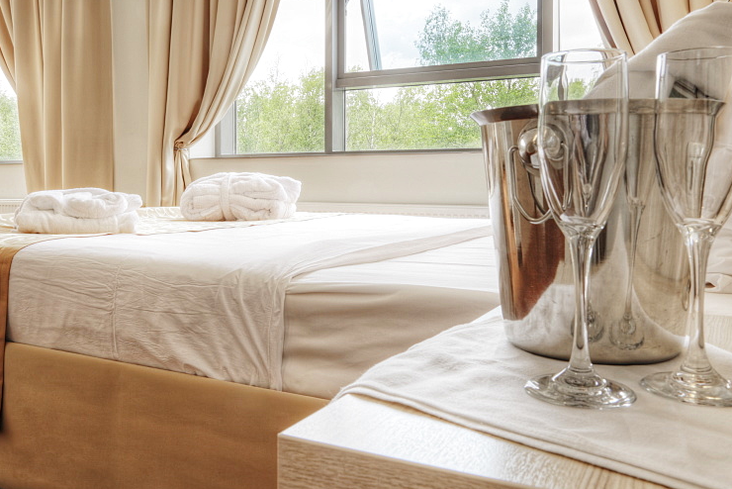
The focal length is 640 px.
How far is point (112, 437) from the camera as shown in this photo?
49.8 inches

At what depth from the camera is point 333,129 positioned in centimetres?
365

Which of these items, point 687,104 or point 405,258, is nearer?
point 687,104

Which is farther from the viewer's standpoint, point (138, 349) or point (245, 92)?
point (245, 92)

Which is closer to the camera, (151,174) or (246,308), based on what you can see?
(246,308)

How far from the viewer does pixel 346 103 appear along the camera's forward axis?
3702 mm

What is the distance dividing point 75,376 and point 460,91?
105 inches

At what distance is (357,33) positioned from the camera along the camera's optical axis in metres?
3.66

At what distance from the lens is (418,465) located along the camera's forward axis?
326 millimetres

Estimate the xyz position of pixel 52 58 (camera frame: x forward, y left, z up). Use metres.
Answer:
(3.90, 1.98, 1.17)

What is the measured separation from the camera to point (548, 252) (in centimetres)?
53

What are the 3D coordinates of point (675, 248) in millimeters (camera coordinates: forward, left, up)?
(525, -242, -3)

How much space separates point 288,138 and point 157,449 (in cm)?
283

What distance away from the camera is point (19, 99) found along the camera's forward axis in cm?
399

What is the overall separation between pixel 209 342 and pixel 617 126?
92 cm

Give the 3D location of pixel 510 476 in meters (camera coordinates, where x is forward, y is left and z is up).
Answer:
(0.32, -0.07, -0.11)

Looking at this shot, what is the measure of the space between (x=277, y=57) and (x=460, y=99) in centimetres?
118

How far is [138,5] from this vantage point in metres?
3.88

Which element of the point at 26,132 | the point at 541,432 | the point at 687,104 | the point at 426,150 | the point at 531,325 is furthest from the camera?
the point at 26,132

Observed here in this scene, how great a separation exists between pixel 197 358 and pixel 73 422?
1.17 ft

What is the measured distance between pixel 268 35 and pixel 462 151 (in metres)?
1.27

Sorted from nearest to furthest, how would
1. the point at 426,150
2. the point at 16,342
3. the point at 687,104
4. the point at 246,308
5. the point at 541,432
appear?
the point at 541,432 < the point at 687,104 < the point at 246,308 < the point at 16,342 < the point at 426,150

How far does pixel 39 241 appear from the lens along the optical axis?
1.48 m
